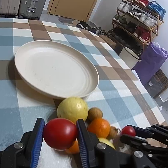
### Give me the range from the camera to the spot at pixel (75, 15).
Around 232.6 centimetres

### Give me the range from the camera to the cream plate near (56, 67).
Around 29.0 centimetres

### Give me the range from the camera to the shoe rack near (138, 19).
Around 132.6 centimetres

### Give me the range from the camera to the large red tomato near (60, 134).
Around 10.0 centimetres

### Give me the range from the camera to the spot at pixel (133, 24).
Around 152.1 centimetres

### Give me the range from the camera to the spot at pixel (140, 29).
Around 137.8 centimetres

